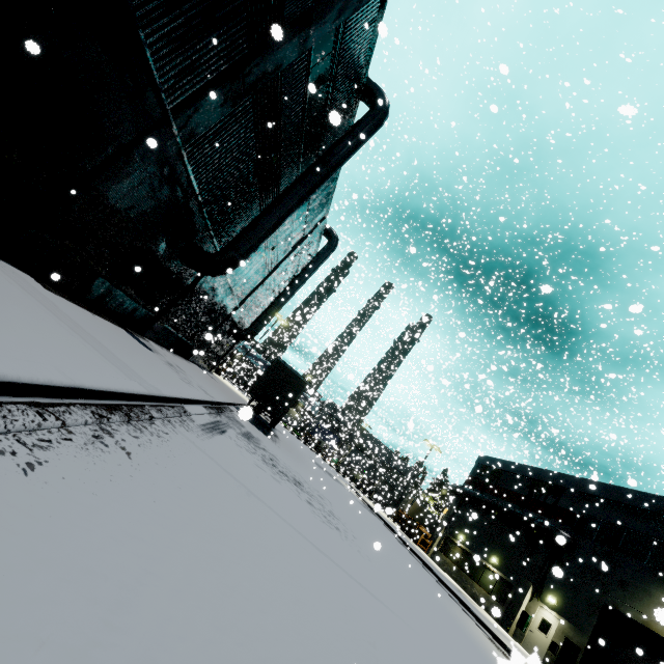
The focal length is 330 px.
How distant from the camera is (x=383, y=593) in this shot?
7.34m

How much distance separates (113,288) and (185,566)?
35.2 feet

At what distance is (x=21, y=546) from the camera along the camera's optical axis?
1.96m

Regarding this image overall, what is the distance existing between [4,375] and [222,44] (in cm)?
908

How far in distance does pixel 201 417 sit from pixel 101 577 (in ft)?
26.3

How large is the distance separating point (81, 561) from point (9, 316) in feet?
12.3

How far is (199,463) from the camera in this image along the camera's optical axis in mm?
5844

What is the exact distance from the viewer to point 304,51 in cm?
1045

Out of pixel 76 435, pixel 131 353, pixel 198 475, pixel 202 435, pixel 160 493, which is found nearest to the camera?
pixel 76 435

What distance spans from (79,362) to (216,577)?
357 centimetres

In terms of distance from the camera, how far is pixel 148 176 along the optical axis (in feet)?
29.7

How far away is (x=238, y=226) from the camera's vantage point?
50.5ft

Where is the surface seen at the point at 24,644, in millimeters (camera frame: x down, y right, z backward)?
(1457, -1432, -1546)

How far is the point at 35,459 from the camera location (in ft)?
9.00

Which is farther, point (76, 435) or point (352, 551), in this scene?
point (352, 551)

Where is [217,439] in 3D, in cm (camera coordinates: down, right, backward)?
(281, -300, -870)

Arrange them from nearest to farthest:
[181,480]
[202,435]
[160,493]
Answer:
1. [160,493]
2. [181,480]
3. [202,435]

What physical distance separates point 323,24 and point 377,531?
2223cm

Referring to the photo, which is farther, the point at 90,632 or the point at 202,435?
the point at 202,435

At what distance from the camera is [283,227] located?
67.3ft

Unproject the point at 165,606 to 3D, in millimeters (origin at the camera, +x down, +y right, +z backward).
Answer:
(1966, -1193, -2379)

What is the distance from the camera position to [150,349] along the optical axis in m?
12.7

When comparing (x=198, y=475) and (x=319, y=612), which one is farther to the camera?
(x=198, y=475)
